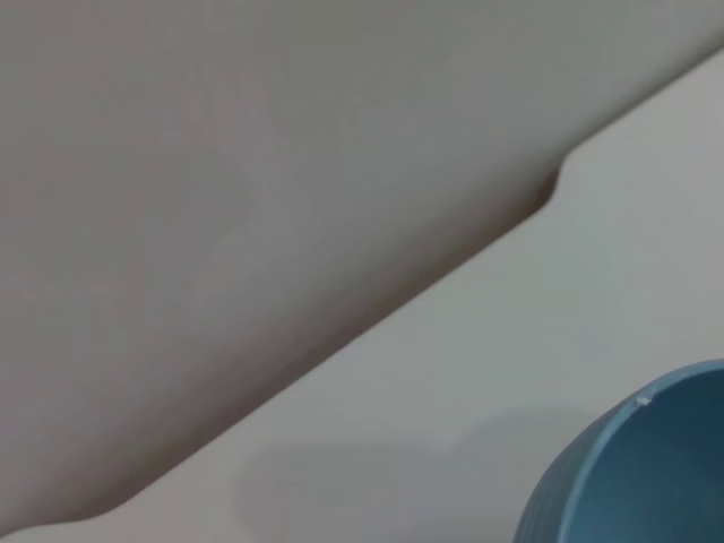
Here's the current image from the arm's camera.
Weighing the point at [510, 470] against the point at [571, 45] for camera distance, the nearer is the point at [510, 470].
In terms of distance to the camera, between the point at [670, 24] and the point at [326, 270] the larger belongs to the point at [670, 24].
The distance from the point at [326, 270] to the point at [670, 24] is 28.5 cm.
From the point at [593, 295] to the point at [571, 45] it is 14.4 cm.
